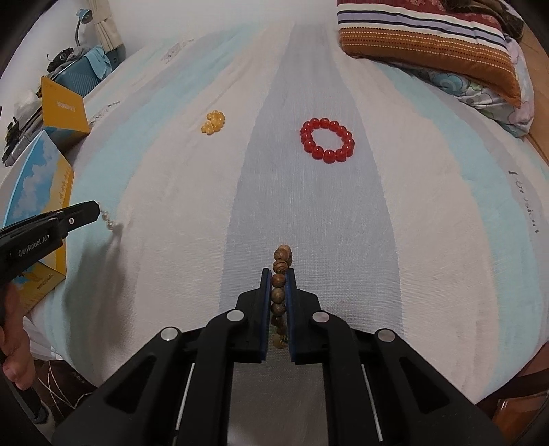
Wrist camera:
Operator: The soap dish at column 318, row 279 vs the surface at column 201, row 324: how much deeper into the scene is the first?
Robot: Soap dish not visible
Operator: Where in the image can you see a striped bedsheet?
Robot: column 191, row 191
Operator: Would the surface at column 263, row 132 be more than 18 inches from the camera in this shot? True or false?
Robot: False
